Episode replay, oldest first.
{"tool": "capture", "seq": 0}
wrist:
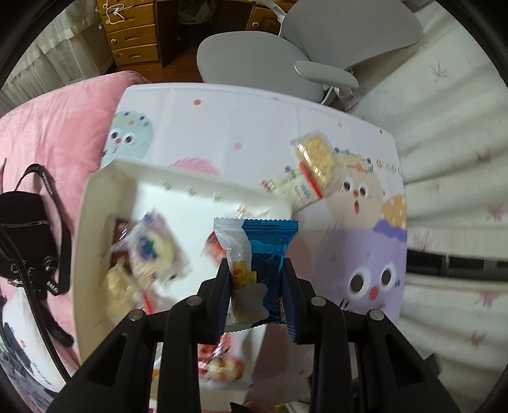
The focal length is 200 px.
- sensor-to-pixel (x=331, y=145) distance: 347 mm
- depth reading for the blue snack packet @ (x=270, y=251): 110 mm
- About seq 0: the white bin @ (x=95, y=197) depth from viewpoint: 186 mm
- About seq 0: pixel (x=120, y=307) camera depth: 203 mm
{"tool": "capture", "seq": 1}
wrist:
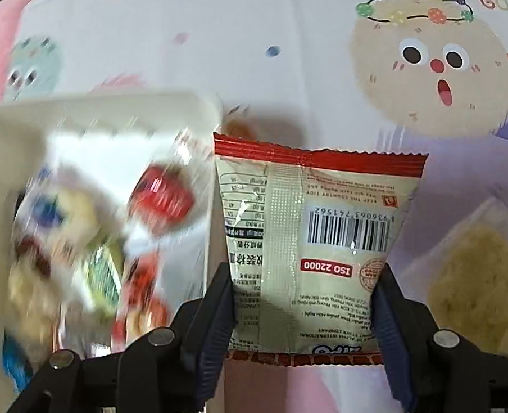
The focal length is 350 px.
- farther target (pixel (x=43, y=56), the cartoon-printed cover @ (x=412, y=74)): pixel (x=43, y=56)
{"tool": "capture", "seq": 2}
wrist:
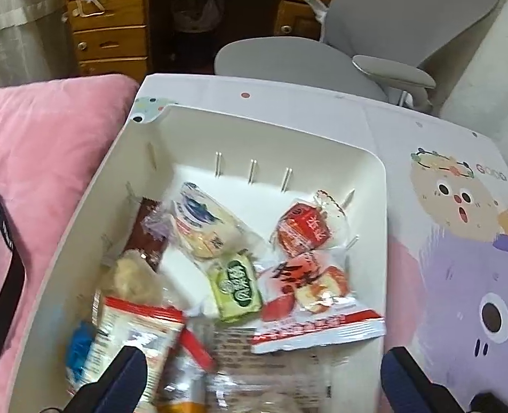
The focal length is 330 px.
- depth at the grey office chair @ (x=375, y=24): 779 mm
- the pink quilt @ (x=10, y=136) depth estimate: 541 mm
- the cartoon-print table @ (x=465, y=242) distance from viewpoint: 373 mm
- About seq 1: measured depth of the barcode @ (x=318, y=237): 102 mm
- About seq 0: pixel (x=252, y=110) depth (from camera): 315 mm
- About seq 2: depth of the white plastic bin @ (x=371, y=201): 301 mm
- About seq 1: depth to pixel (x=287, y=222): 104 mm
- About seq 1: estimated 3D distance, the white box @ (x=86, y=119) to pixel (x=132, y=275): 133 mm
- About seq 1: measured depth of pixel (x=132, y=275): 247 mm
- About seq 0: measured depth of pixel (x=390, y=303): 357 mm
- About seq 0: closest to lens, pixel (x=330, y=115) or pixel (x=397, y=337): pixel (x=397, y=337)
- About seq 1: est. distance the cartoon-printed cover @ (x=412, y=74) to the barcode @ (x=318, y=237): 242 mm
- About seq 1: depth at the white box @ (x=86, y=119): 261 mm
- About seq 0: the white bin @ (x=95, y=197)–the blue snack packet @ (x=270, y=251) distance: 225 mm
